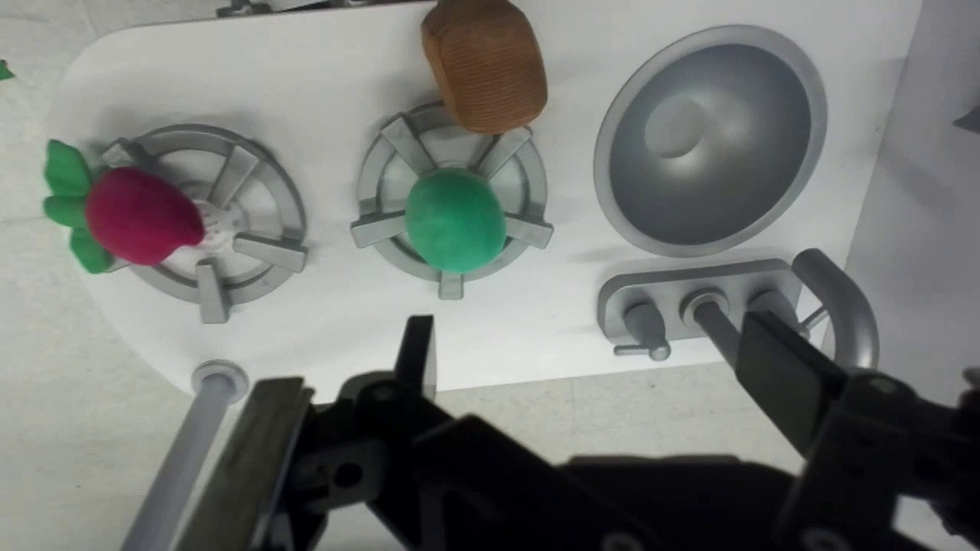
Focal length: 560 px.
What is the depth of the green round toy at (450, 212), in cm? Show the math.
Actual size ≈ 6.0 cm
Edges: (430, 173), (478, 268)
Size in pixels = √((478 − 430)² + (268 − 173)²) = 106 px
Depth = focal length × actual size / size in pixels = 560 × 6.0 / 106 = 31.7 cm
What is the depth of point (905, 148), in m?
0.372
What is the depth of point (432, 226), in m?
0.309
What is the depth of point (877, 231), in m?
0.403
